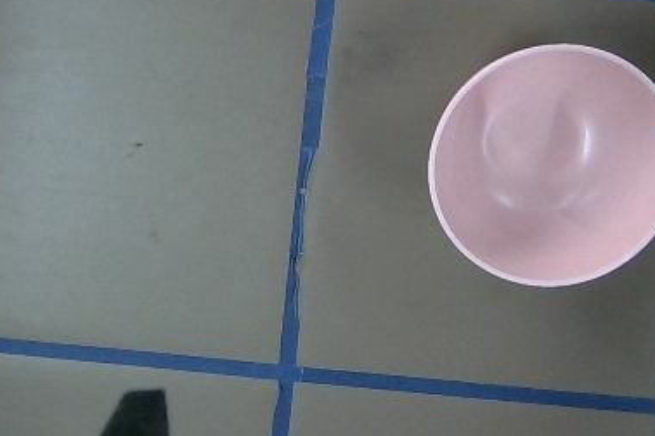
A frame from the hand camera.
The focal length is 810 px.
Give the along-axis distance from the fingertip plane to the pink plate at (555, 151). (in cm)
around 27.5cm
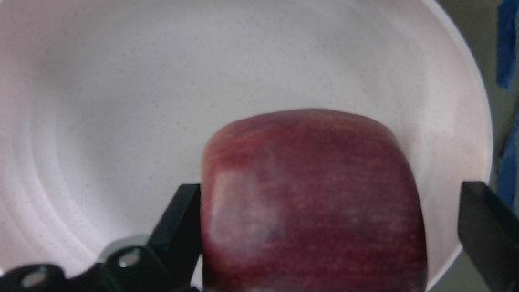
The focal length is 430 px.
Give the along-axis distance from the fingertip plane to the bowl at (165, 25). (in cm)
around 0.7cm
